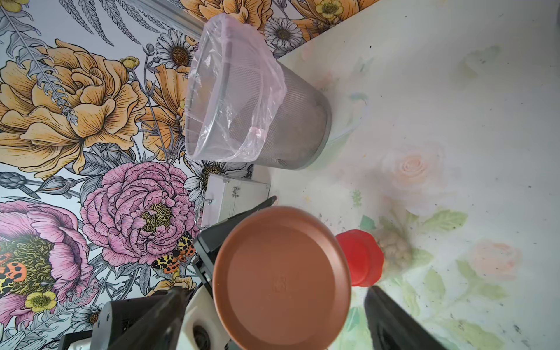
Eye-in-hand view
Along where the gripper points, the separation between its tips and the brown lid is 10 millimeters.
Measured left/right from the fingertips, the brown lid sits 3 millimeters right.
